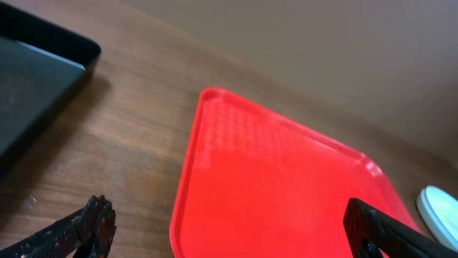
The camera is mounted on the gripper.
Question: Lateral shift needed to align the end effector with the tray at pixel (273, 176)? Give it in metres. Answer in a sentence.
Answer: Measured left/right from the fingertips, the tray at pixel (273, 176) sits 0.062 m to the right.

Question: How far ahead, along the approach direction, is the tray at pixel (273, 176) from the gripper fingers? Give it in metres. Answer in a sentence.
Answer: Looking down the gripper's axis, the fingertips are behind the tray at pixel (273, 176) by 0.196 m.

